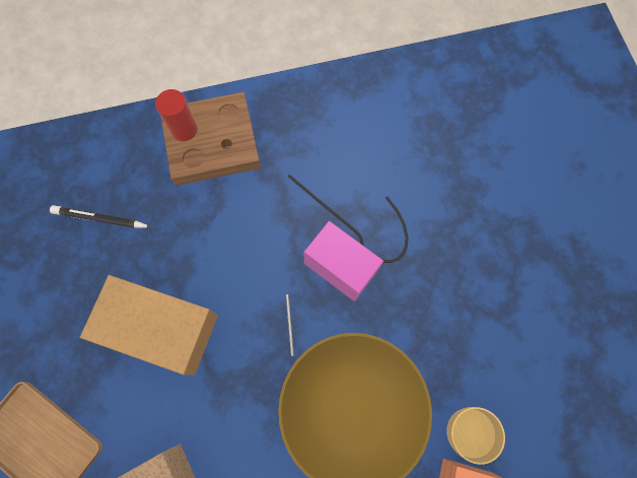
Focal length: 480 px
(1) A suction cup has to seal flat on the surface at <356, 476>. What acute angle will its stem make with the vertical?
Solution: ~56°
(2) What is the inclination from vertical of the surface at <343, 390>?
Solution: ~90°
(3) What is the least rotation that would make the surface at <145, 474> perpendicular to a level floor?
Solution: ~90°
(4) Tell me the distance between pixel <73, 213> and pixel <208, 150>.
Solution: ~7.0in
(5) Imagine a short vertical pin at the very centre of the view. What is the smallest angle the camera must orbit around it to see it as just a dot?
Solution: ~16°
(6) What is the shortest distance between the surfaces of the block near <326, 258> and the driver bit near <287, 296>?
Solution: ~1.6in
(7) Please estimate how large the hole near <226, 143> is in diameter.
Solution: ~0.5in
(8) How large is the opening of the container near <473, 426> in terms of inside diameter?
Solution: ~2.0in
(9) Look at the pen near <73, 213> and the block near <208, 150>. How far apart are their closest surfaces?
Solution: ~2.4in
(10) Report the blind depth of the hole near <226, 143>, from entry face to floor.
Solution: ~0.7in
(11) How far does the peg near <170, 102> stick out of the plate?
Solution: ~2.4in
